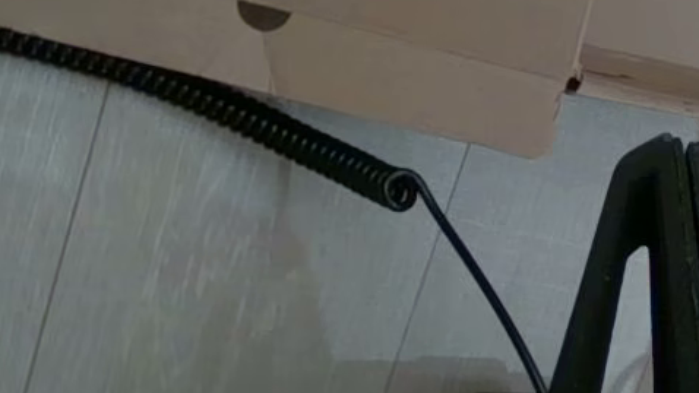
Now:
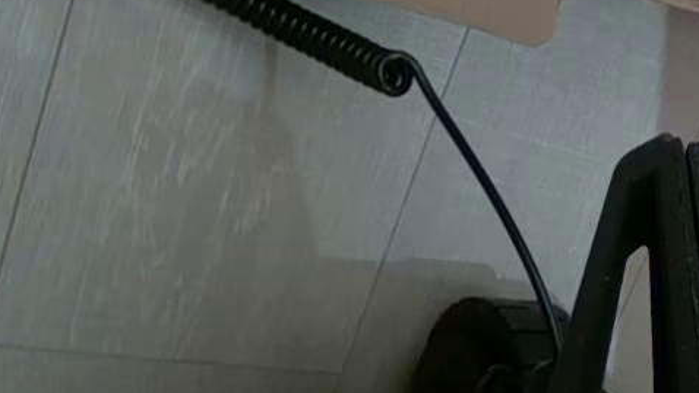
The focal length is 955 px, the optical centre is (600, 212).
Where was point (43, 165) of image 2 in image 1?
[68, 285]
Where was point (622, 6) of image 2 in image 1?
[616, 116]
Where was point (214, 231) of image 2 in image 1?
[232, 340]
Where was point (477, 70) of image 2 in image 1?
[482, 175]
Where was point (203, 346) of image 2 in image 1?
out of view
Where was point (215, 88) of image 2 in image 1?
[231, 204]
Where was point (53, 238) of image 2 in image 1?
[78, 354]
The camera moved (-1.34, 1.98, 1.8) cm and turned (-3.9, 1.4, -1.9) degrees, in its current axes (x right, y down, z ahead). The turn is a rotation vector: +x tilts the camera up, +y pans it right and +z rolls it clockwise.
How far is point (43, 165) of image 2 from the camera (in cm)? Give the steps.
In image 1: (68, 285)
Lens distortion: small
With the camera's turn undone = (68, 285) rotated by (3.9, -1.4, 1.9) degrees = (37, 202)
Parallax in y = 202 − 165 = 37 px
Pixels from centre = 202 − 212 = -10 px
Depth = (focal length × move down − pixels from centre × move ahead) ÷ parallax = (955 × 1.98 − (-10) × 1.8) ÷ 37 = (1890.9 − (-18)) ÷ 37 = 1908.9 ÷ 37 = 51.6 cm
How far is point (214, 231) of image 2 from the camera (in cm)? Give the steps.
In image 1: (232, 340)
Lens distortion: small
With the camera's turn undone = (232, 340) rotated by (3.9, -1.4, 1.9) degrees = (204, 263)
Parallax in y = 263 − 231 = 32 px
Pixels from centre = 263 − 212 = 51 px
Depth = (focal length × move down − pixels from centre × move ahead) ÷ parallax = (955 × 1.98 − 51 × 1.8) ÷ 32 = (1890.9 − 91.8) ÷ 32 = 1799.1 ÷ 32 = 56.2 cm
